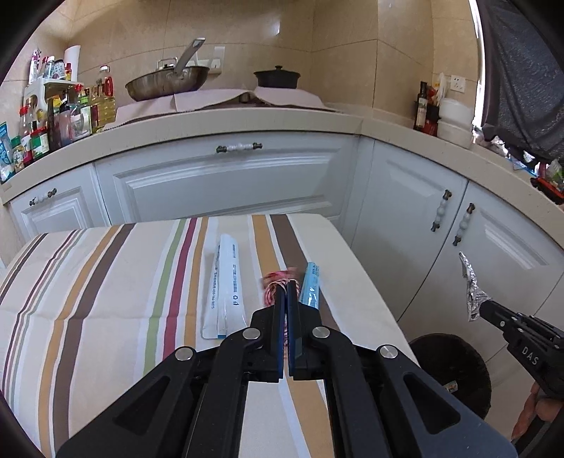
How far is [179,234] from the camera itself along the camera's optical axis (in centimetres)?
31.6

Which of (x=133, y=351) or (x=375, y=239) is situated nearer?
(x=133, y=351)

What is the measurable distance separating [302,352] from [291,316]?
0.021m

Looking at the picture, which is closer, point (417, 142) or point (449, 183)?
point (449, 183)

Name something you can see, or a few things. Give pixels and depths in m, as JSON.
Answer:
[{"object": "white cabinets", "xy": [229, 176], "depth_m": 0.549}, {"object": "striped tablecloth", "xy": [105, 282], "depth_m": 0.212}, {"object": "long white wrapper", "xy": [225, 282], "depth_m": 0.217}]

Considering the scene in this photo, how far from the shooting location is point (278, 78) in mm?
660

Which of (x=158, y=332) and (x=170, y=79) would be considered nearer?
(x=158, y=332)

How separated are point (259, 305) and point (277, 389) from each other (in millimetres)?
92

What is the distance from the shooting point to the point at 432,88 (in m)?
0.599

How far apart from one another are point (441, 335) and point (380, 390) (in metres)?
0.450

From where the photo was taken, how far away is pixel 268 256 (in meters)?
0.284

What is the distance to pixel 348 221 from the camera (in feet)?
2.705

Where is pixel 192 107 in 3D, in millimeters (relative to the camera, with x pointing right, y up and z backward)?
(-234, 325, -437)

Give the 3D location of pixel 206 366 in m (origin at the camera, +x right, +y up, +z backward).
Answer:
(-0.030, -0.049, -0.068)

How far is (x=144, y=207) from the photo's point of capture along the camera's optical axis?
484 millimetres

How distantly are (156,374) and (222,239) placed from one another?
21.5cm

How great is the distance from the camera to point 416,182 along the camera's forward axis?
0.509m

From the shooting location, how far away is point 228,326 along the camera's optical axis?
18.6 cm
